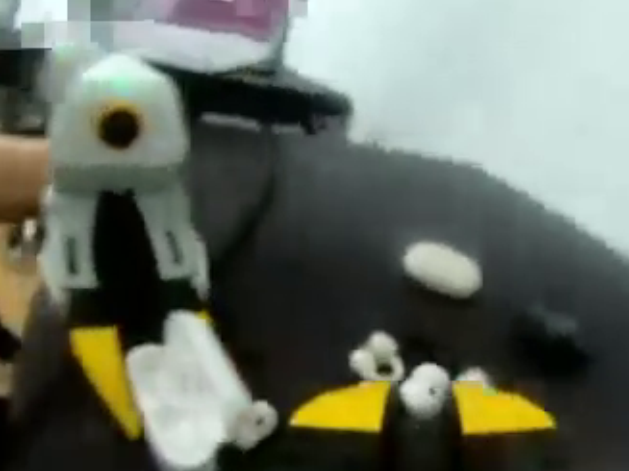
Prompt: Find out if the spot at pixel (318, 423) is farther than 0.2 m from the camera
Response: no

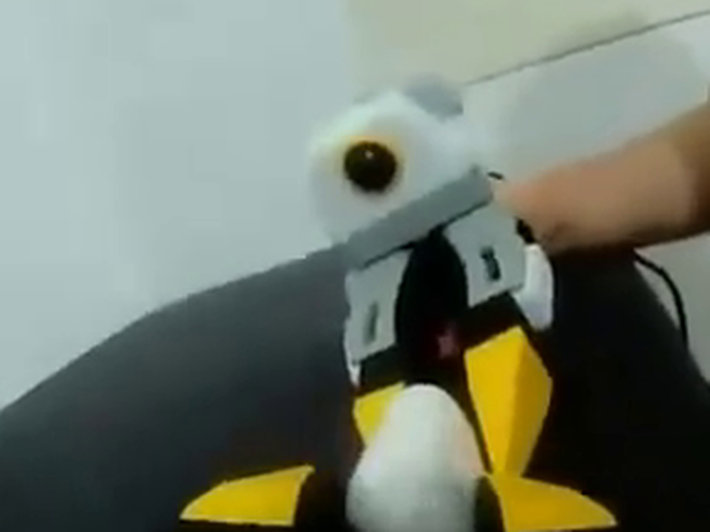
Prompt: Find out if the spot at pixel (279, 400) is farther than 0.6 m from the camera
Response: no

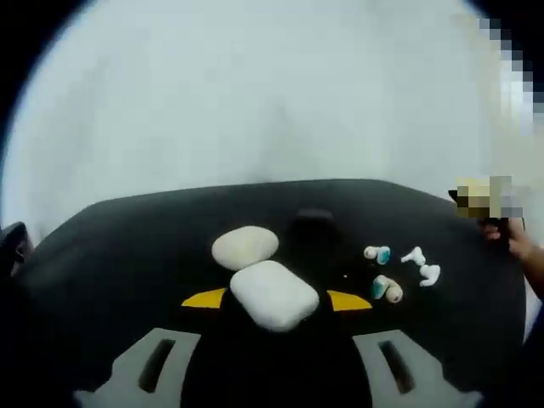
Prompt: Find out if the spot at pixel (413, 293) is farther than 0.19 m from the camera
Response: no

